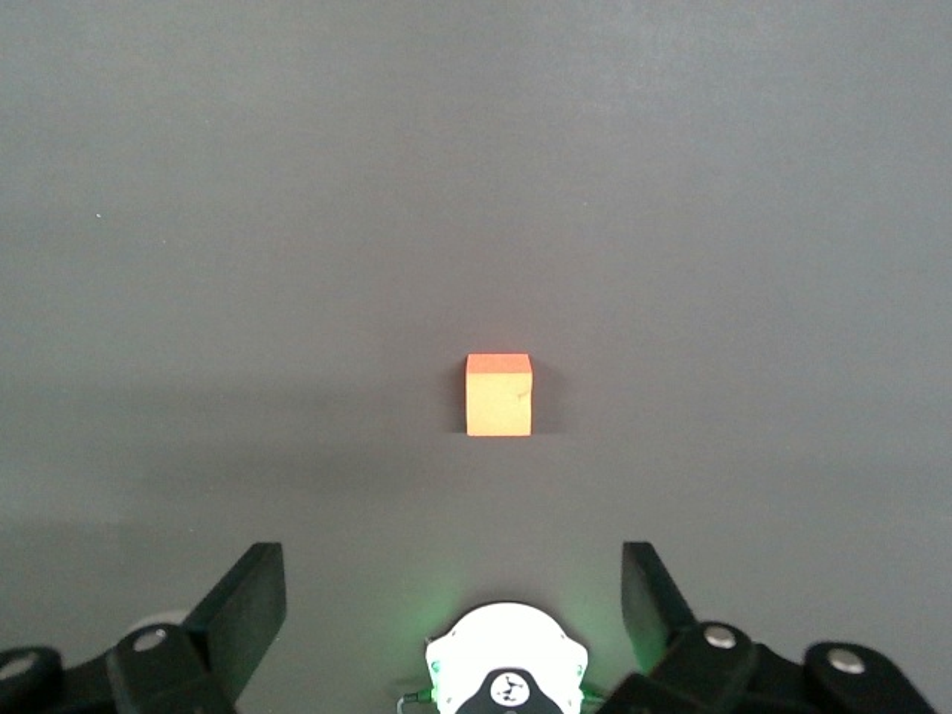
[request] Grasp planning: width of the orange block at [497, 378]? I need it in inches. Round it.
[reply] Around 2 inches
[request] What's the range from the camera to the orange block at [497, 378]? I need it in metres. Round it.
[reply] Around 0.53 metres
